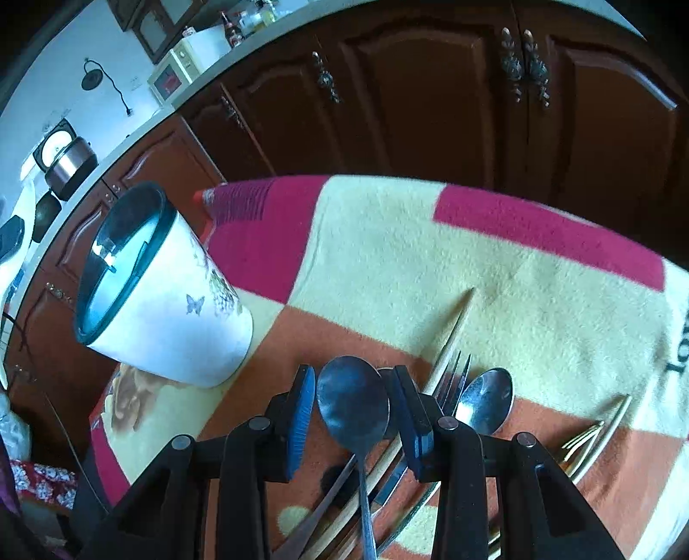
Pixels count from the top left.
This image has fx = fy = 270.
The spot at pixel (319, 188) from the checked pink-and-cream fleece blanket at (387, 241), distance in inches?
About 3.0 inches.
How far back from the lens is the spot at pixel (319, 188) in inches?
About 7.6 inches.
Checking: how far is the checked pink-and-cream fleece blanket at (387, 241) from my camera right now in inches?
About 6.5 inches.
